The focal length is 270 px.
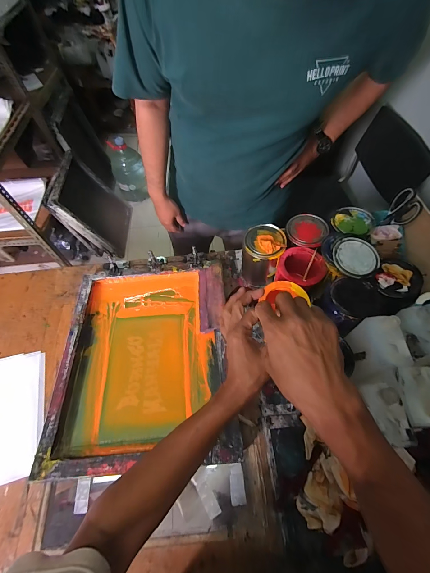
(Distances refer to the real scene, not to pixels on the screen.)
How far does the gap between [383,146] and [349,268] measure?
56.9 centimetres

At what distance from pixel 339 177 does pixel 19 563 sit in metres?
1.34

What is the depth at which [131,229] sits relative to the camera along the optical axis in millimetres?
1903

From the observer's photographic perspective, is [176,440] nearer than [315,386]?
No

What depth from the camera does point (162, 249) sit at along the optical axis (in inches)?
75.14

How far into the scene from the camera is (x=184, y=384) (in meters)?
0.62

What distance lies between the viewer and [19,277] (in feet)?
2.71

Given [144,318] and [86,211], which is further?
[86,211]

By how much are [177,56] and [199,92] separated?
6.1cm

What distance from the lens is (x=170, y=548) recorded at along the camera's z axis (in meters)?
0.50

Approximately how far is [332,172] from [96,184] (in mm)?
1434

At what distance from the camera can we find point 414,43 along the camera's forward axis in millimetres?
490

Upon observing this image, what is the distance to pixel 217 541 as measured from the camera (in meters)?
0.50

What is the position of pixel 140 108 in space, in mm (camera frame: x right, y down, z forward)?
(-178, -427, 645)

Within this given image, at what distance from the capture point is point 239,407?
35.8 centimetres

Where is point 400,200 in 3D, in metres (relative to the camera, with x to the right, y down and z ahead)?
(0.476, -0.221, 0.689)

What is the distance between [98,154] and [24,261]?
3.275 ft

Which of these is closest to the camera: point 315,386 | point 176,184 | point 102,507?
point 315,386

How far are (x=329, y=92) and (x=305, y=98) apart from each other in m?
0.04

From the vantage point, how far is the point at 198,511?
529mm

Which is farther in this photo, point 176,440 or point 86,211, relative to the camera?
point 86,211

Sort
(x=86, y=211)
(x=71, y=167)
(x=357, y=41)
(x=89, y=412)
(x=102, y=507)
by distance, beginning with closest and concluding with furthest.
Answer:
(x=102, y=507)
(x=357, y=41)
(x=89, y=412)
(x=71, y=167)
(x=86, y=211)

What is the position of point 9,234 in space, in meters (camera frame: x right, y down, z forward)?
(-1.101, -0.282, 1.440)
